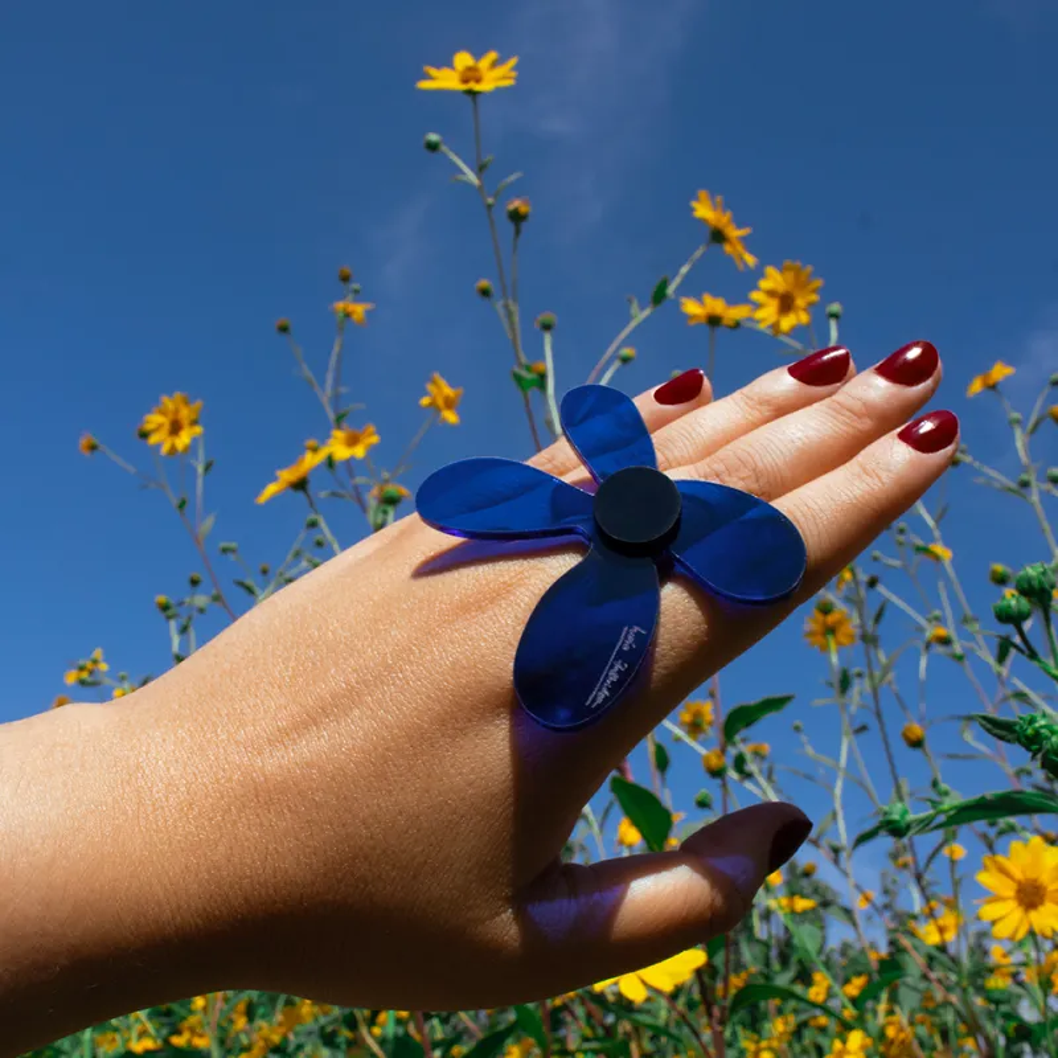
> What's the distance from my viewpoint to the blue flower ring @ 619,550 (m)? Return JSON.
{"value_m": 0.306}
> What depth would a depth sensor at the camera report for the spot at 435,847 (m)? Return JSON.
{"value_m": 0.286}
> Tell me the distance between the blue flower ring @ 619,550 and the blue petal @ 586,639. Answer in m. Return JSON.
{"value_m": 0.024}
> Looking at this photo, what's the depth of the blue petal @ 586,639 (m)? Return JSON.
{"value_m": 0.291}
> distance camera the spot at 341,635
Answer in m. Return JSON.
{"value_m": 0.320}
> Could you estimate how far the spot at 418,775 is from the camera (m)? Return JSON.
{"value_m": 0.292}
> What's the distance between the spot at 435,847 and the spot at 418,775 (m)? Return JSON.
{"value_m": 0.015}
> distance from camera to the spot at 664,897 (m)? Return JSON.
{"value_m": 0.293}
